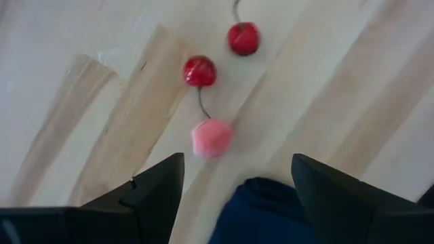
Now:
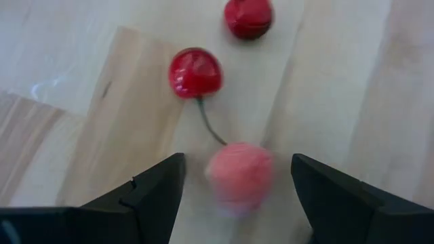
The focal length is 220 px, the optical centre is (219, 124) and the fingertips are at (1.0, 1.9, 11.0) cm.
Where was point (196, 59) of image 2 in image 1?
[202, 64]
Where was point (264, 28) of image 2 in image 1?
[251, 51]
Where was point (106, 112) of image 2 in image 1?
[140, 80]
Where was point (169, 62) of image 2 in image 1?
[185, 60]
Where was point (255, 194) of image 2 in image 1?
[216, 151]
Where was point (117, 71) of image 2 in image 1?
[152, 55]
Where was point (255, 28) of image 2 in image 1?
[244, 52]
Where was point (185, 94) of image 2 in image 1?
[190, 83]
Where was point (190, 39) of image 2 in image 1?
[203, 44]
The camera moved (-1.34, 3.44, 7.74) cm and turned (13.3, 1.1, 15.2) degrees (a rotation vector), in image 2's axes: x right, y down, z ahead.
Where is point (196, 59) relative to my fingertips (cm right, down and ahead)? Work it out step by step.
Same point in image 1: (202, 64)
Lens distortion: small
Corrected for the turn = (202, 64) rotated by (-13.3, -1.1, -15.2) degrees = (190, 123)
Shift in y = 123 - 59 = 64 px
Pixels from centre = 123 - 124 = -1 px
Depth = (focal length · move down - pixels from centre · move ahead) / shift = (220 · 3.44 - (-1) · 7.74) / 64 = (756.8 - (-7.74)) / 64 = 764.54 / 64 = 11.9 cm
Right of the camera = (x - centre x) · depth / focal length = (196 - 219) · 11.9 / 220 = -1.2 cm
Down from the camera = (y - centre y) · depth / focal length = (59 - 124) · 11.9 / 220 = -3.5 cm
Offset = (right, down, depth) - fingertips = (-1.2, -3.5, 11.9) - (1.0, 1.9, 11.0) = (-2.2, -5.4, 0.9) cm
If I closed now, would that point be between the fingertips? no
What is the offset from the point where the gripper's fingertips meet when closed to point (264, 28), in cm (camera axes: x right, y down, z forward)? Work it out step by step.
Same point in image 1: (251, 51)
Lens distortion: small
Corrected for the turn = (251, 51) rotated by (-13.3, -1.1, -15.2) degrees = (233, 99)
Shift in y = 99 - 28 = 71 px
Pixels from centre = 99 - 124 = -25 px
Depth = (focal length · move down - pixels from centre · move ahead) / shift = (220 · 3.44 - (-25) · 7.74) / 71 = (756.8 - (-193.5)) / 71 = 950.3 / 71 = 13.4 cm
Right of the camera = (x - centre x) · depth / focal length = (264 - 219) · 13.4 / 220 = 2.7 cm
Down from the camera = (y - centre y) · depth / focal length = (28 - 124) · 13.4 / 220 = -5.8 cm
Offset = (right, down, depth) - fingertips = (2.7, -5.8, 13.4) - (1.0, 1.9, 11.0) = (1.7, -7.7, 2.4) cm
If I closed now, would that point be between the fingertips? no
